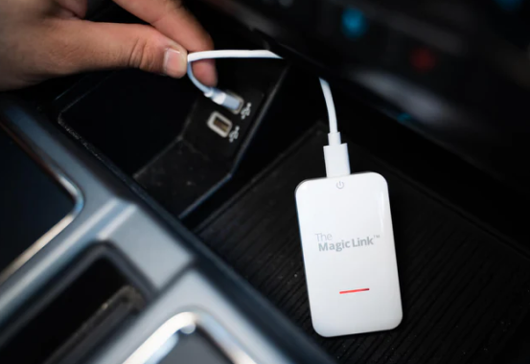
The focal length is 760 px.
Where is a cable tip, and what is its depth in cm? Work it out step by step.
Location: (336, 160)
Endpoints: (330, 134), (337, 176)
Span in pixels = sqrt((337 - 330)**2 + (176 - 134)**2) = 43 px
Physical span ~ 1.9 cm
Depth = focal length * physical span / span in pixels = 760 * 1.9 / 43 = 33.6 cm
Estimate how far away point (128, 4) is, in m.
0.34
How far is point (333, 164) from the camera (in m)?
0.34
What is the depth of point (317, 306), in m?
0.34
